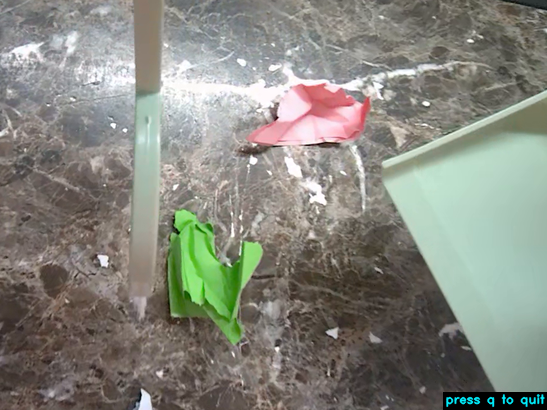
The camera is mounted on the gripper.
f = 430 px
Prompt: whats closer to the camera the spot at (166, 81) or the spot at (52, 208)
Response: the spot at (52, 208)

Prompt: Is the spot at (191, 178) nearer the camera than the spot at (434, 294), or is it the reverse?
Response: the spot at (191, 178)

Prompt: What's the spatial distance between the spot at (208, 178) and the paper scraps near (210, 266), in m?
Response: approximately 0.055 meters

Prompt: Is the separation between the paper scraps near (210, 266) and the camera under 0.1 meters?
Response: no

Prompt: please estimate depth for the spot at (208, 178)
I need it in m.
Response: approximately 0.276 meters

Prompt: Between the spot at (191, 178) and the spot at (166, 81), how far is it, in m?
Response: approximately 0.063 meters

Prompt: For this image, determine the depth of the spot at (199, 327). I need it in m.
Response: approximately 0.260 meters

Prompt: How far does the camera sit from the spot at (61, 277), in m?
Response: approximately 0.228 meters

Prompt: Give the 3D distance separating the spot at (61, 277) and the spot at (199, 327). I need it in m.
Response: approximately 0.086 meters

